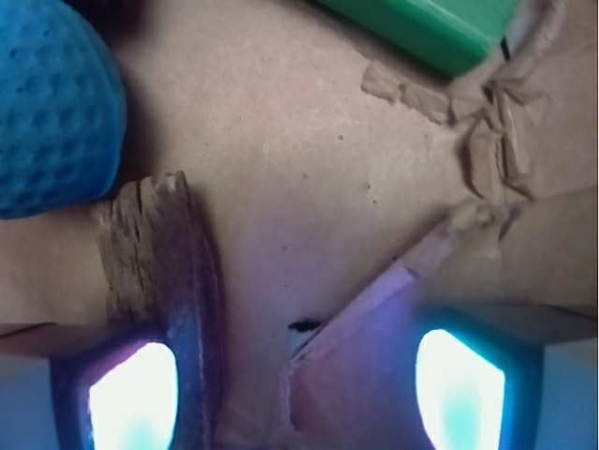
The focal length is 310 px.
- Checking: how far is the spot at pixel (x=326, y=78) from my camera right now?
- Roughly 0.096 m
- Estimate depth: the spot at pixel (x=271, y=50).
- Roughly 0.096 m
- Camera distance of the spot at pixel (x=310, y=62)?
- Roughly 0.096 m
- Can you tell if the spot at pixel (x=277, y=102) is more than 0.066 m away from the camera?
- Yes
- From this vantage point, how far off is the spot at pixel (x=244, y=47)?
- Roughly 0.096 m
